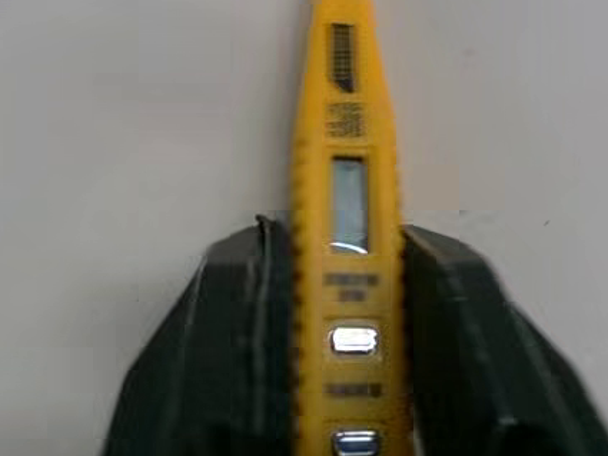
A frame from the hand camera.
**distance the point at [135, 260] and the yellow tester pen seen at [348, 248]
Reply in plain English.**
The point at [135, 260] and the yellow tester pen seen at [348, 248] sit about 36 millimetres from each other.

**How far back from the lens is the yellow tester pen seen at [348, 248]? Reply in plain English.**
The estimated depth of the yellow tester pen seen at [348, 248] from the camera is 86 millimetres.

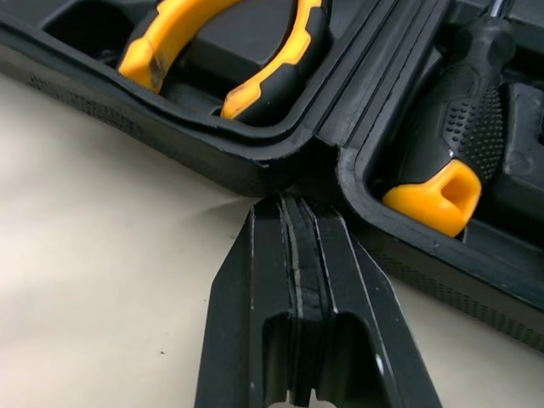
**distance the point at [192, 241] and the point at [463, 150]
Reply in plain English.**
The point at [192, 241] and the point at [463, 150] sit about 77 millimetres from each other.

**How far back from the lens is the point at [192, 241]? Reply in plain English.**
The estimated depth of the point at [192, 241] from the camera is 98 millimetres.

